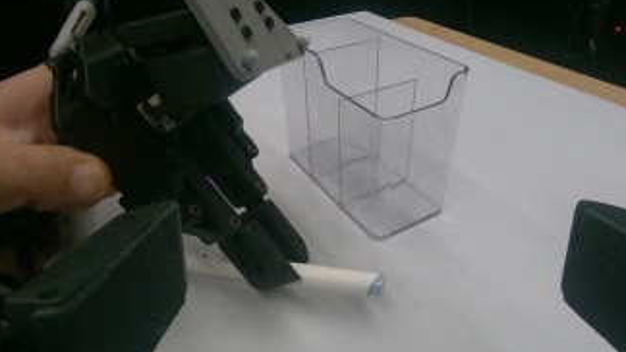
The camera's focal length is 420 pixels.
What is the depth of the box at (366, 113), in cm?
28.5
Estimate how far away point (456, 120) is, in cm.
24.5
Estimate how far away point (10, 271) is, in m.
0.242
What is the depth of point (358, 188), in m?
0.259
